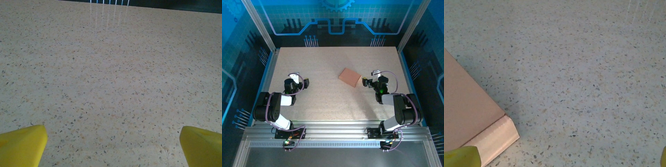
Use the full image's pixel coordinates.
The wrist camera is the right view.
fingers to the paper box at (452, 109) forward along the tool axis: 6 centimeters.
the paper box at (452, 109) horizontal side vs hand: Left.
